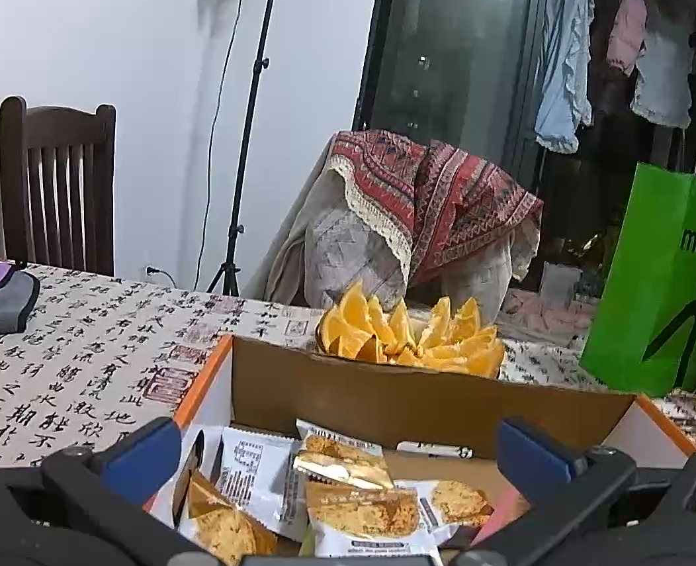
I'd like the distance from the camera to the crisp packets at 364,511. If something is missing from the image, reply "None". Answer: 229 millimeters.
